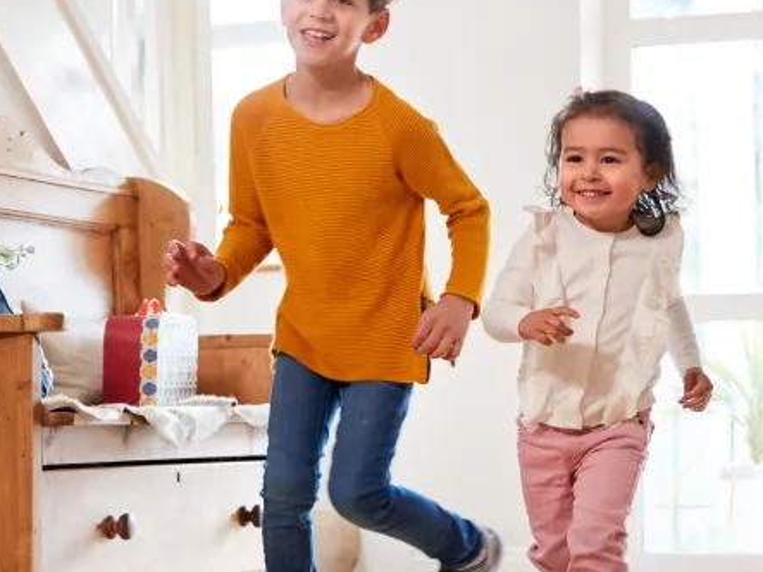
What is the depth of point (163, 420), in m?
2.877
